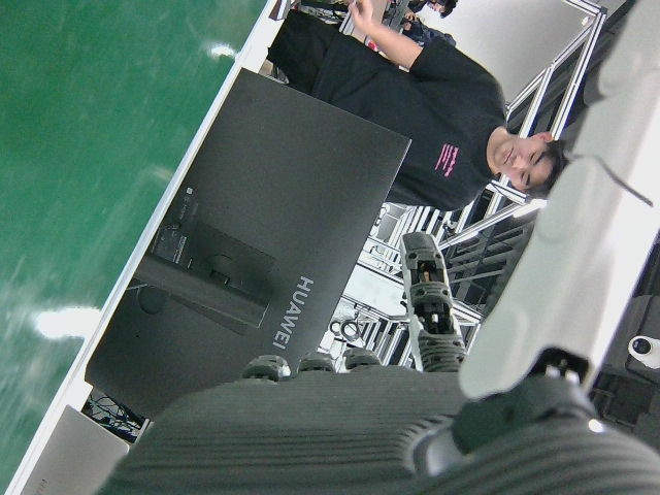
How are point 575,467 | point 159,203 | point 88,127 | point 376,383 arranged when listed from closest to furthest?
point 575,467 → point 376,383 → point 88,127 → point 159,203

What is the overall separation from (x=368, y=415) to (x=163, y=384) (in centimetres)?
68.3

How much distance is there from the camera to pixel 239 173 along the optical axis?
24.87 inches

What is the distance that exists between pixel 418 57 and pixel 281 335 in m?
1.180

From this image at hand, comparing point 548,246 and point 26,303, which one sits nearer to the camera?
point 548,246

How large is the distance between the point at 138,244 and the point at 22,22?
0.168 meters

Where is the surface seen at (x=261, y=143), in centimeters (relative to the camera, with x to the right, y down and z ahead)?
(-9.1, -13.9, 62.1)

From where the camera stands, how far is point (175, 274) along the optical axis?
0.573 m

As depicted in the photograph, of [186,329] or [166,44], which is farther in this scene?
[186,329]

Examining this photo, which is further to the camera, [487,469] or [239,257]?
[239,257]

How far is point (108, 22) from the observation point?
145 mm

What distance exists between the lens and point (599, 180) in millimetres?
69

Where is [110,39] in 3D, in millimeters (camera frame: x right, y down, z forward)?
(-70, -67, 150)

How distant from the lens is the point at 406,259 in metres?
0.209

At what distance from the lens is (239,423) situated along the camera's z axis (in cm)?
8.3

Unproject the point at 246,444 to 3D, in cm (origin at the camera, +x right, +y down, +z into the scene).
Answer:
(-1.4, 3.2, 7.8)

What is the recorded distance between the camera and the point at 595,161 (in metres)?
0.071

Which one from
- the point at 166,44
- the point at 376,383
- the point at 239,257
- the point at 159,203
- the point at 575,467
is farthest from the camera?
the point at 239,257

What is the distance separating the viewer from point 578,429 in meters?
0.060

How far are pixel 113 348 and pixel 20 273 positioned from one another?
603 millimetres

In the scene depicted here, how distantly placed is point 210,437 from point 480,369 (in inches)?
1.78

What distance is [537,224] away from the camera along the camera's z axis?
0.074 metres

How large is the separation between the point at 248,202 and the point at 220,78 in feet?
1.191
